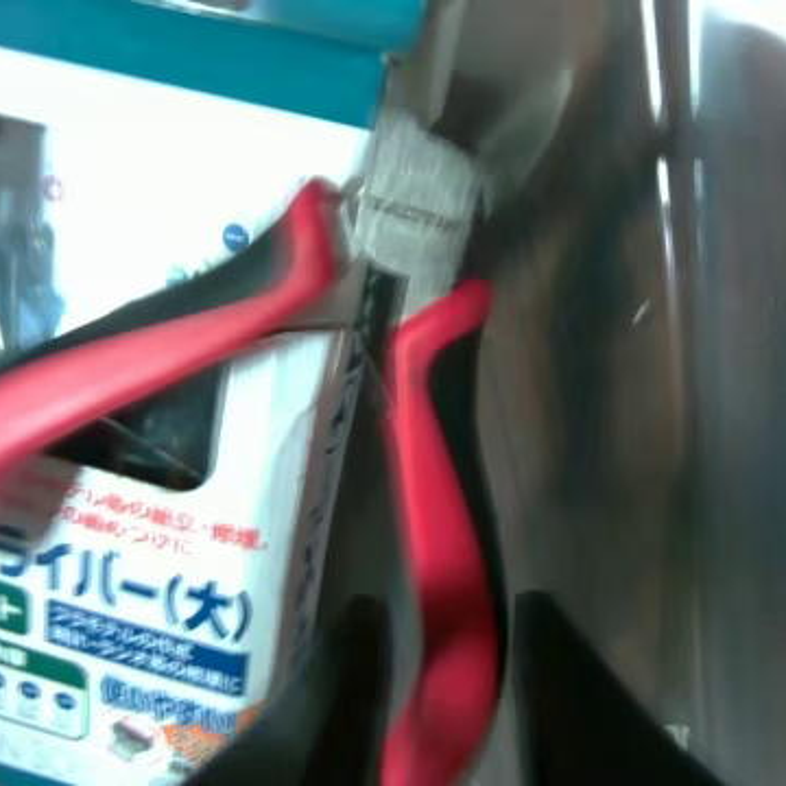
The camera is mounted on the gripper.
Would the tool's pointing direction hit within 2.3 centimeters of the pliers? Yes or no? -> no
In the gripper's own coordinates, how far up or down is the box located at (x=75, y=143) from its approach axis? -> up 6.2 centimeters
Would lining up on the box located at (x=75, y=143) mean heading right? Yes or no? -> no
